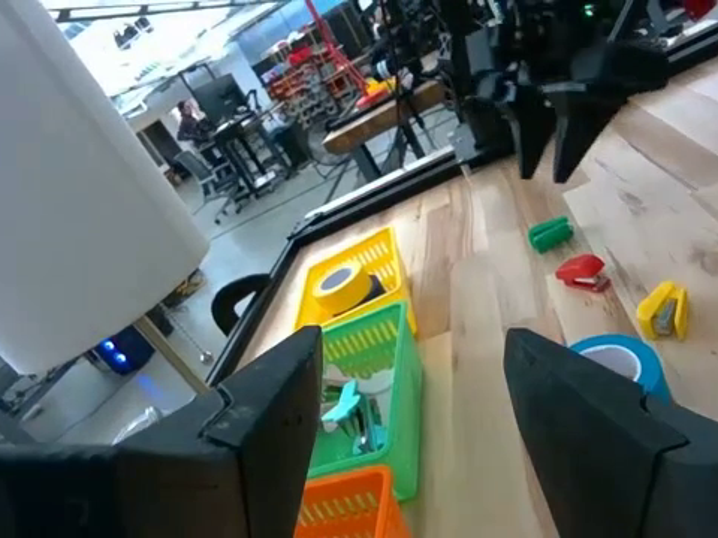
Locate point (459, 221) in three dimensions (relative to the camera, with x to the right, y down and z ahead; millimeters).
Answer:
(127, -59, 601)

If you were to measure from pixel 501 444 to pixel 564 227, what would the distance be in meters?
0.23

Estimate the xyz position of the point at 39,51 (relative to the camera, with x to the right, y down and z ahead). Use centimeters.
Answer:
(-17.8, -12.2, 27.7)

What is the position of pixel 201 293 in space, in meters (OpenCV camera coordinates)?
(-1.199, 0.189, 3.742)

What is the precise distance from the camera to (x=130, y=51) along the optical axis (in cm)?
426.8

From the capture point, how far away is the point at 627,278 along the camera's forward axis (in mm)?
359

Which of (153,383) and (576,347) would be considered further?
(153,383)

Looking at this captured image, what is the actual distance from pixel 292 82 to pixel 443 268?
155.73 inches

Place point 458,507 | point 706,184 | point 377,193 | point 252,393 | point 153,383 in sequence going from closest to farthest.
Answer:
point 252,393
point 458,507
point 706,184
point 377,193
point 153,383

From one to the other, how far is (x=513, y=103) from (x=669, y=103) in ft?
0.92

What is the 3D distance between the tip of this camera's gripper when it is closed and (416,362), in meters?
0.27

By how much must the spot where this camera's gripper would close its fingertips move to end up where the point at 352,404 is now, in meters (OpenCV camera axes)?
(-0.019, 0.073, 0.225)

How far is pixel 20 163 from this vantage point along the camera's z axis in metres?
0.27

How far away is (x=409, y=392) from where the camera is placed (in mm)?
330

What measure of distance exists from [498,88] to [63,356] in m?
0.41

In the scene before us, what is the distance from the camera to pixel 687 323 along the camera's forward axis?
29.3 centimetres

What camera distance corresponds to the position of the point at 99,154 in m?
0.29

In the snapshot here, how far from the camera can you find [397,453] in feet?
0.90

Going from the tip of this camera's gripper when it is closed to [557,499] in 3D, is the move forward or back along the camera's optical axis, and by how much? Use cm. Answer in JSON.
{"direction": "back", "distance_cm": 2.8}

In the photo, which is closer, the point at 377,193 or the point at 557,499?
the point at 557,499

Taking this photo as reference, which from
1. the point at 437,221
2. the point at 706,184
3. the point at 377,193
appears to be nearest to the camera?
the point at 706,184

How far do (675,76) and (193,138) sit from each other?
4.44 meters

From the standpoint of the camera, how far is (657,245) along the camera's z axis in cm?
37.1

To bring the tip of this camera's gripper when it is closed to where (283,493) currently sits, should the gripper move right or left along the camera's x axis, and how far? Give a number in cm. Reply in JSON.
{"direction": "left", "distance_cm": 2.7}

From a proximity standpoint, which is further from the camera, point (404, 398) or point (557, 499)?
point (404, 398)

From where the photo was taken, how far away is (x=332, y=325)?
16.47 inches

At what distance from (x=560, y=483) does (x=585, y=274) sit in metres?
0.32
